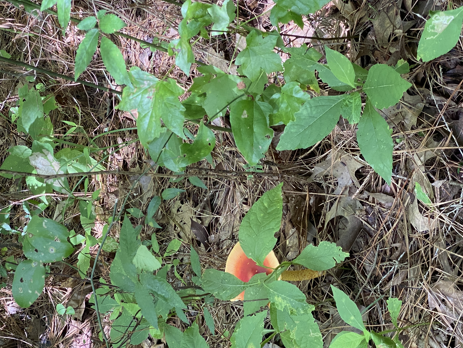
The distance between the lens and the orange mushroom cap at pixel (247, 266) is sixty-three centimetres.
